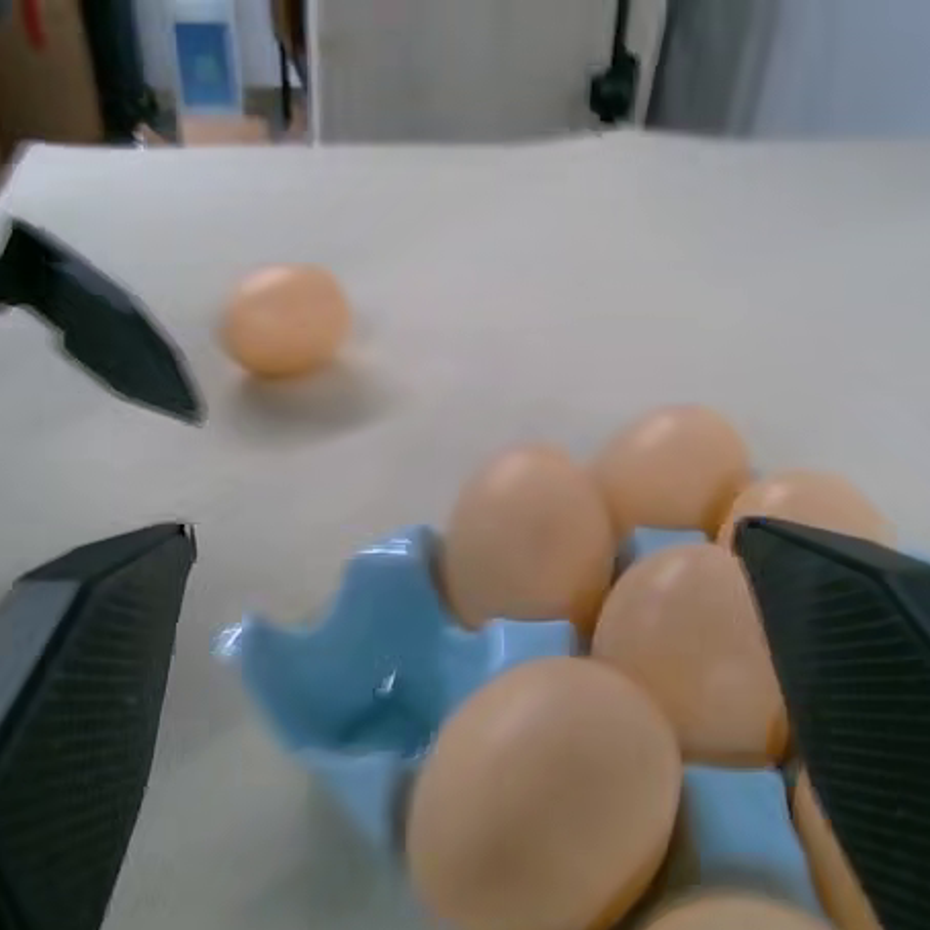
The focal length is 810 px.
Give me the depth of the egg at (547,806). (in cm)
It's about 12.9 cm away.
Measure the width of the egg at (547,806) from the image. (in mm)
Roughly 42 mm.
